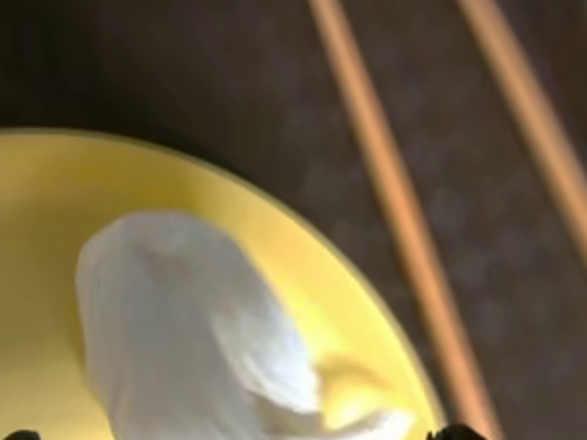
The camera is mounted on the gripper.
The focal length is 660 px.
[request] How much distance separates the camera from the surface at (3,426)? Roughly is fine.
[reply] 15 centimetres
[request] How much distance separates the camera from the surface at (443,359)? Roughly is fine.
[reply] 19 centimetres
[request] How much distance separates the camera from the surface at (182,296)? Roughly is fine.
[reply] 14 centimetres
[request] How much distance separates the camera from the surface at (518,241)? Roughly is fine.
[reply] 21 centimetres
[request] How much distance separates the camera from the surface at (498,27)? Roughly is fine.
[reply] 22 centimetres
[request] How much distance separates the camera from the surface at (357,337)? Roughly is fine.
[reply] 16 centimetres
